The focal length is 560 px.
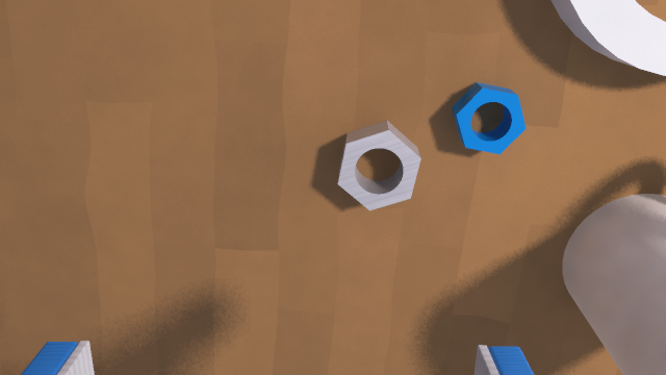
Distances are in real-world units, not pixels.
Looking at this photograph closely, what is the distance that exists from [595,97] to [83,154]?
0.23 meters

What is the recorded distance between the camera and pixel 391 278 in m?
0.28

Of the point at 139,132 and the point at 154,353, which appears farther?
the point at 154,353

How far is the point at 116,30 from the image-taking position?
0.24 m

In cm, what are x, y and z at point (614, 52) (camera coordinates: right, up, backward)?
(10.5, 5.0, -21.1)

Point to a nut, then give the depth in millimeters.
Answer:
[387, 186], 248 millimeters

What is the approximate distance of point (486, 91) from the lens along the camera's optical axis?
228 millimetres

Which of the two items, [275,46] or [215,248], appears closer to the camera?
[275,46]

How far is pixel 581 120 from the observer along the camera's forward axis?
9.63 inches

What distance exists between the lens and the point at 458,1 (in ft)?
0.75

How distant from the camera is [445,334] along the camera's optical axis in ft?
0.94

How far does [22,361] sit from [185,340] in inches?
3.63

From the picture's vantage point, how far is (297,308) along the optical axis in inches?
11.20

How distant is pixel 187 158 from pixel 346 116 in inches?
2.97

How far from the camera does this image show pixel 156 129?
0.835ft

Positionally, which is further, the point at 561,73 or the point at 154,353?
the point at 154,353

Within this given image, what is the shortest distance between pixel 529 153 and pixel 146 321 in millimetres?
206

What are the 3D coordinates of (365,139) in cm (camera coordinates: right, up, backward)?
(1.4, 2.0, -23.4)
